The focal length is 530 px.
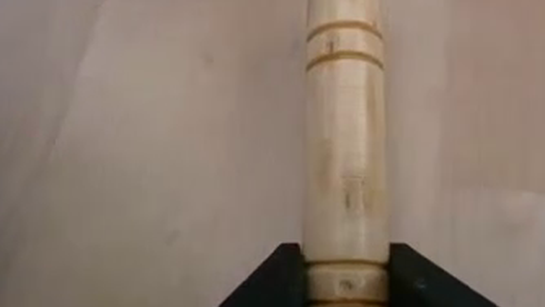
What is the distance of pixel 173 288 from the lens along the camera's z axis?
0.117m

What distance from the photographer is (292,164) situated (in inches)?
4.92

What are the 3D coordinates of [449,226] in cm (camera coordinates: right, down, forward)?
(3.9, 1.6, 11.4)

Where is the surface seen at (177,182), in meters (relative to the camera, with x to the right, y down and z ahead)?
(-0.023, 0.007, 0.127)

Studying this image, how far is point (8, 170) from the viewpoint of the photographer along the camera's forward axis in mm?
134

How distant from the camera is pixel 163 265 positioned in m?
0.119

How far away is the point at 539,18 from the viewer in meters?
0.132

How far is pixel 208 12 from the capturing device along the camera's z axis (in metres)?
0.146

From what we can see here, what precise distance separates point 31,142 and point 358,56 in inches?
3.34

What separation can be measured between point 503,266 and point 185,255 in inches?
2.73

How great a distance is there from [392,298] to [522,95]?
0.212 feet

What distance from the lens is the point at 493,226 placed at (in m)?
0.113

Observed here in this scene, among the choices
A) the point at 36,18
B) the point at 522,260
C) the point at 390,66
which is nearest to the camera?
the point at 522,260

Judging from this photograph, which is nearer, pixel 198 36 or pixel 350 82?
pixel 350 82

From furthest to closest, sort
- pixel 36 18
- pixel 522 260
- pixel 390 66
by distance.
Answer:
1. pixel 36 18
2. pixel 390 66
3. pixel 522 260

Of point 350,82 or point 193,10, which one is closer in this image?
point 350,82

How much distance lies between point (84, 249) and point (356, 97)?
0.071 meters

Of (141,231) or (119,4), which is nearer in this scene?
(141,231)

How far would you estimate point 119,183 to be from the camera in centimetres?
12.9

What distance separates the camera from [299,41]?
0.138 m

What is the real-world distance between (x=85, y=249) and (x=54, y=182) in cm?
2.0

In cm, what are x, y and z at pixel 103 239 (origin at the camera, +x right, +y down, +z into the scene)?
(-3.9, 2.0, 12.4)

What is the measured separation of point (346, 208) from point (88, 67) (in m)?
0.083
